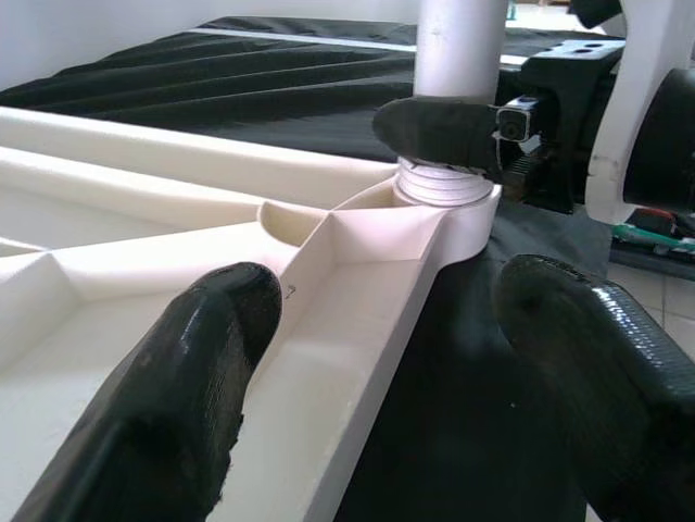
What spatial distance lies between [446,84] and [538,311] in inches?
5.42

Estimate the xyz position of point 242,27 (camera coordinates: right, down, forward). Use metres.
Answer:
(-0.231, -0.485, 0.916)

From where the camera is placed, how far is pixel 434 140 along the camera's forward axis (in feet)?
0.65

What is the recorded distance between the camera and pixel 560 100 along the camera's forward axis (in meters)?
0.16

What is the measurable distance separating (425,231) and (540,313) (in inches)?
5.86

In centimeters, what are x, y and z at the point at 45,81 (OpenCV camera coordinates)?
(-40.1, -23.4, 57.2)

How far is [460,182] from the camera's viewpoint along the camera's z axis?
0.23 m

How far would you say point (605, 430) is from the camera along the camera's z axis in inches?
2.64

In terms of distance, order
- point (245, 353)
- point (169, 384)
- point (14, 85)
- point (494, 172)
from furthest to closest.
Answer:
point (14, 85) > point (494, 172) > point (245, 353) > point (169, 384)

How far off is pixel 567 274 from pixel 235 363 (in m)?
0.06

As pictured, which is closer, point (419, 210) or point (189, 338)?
point (189, 338)

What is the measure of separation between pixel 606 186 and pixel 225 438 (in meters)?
0.15

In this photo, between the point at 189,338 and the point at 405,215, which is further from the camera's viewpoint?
the point at 405,215

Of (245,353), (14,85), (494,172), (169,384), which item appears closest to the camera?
(169,384)

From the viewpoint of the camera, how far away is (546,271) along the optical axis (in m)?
0.08

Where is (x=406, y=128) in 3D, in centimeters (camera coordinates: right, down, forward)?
(2.5, -6.2, 20.9)

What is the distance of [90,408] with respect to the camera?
0.06 m

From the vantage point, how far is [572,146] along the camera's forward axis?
15.7cm

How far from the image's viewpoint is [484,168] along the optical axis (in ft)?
0.60

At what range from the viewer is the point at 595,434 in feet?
0.23

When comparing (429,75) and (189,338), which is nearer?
(189,338)

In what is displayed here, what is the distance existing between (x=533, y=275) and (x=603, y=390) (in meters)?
0.03

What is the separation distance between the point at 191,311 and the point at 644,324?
7.0cm
